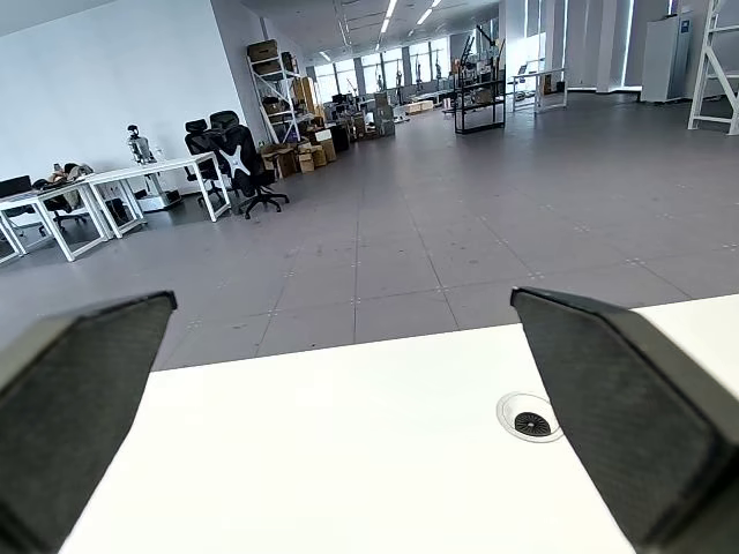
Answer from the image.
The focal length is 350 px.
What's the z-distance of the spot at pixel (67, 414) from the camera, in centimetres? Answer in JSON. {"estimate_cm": 6.0}
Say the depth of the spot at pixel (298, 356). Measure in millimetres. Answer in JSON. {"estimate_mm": 534}
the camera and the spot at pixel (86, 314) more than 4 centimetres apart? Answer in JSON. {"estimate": true}
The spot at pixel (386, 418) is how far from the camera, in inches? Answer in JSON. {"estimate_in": 15.7}
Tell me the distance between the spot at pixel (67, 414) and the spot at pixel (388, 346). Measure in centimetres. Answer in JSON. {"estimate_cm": 46.2}
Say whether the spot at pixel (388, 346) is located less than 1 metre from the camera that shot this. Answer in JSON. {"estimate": true}
